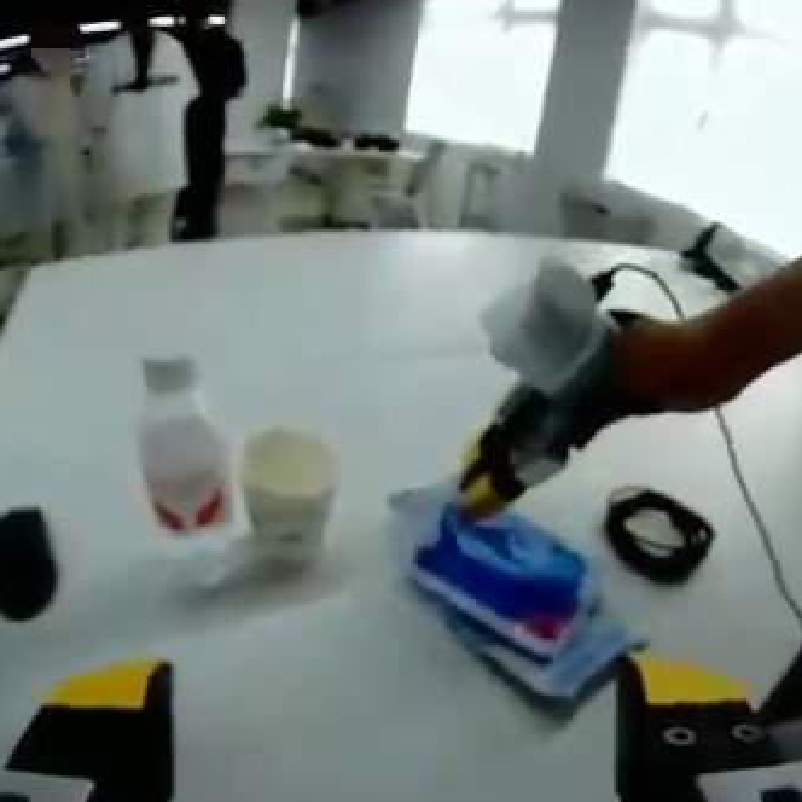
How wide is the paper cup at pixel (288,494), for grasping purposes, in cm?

6.1 centimeters

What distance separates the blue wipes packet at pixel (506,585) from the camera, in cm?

34.8 centimeters

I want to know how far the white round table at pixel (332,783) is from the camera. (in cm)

24.6 centimeters

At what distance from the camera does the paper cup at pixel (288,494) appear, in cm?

32.0 centimeters

